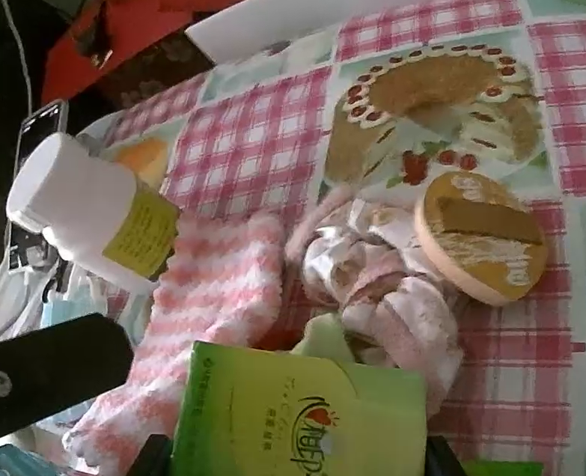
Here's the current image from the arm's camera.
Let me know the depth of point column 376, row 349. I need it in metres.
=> 0.143 m
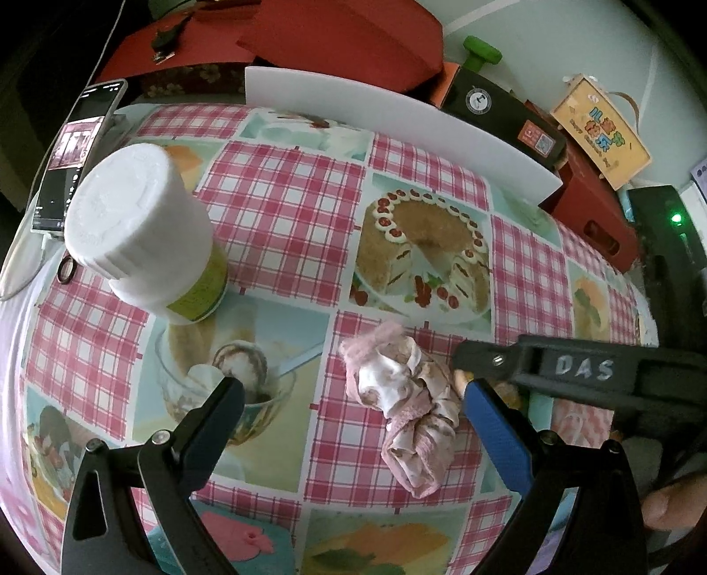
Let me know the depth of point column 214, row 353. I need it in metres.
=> 0.147 m
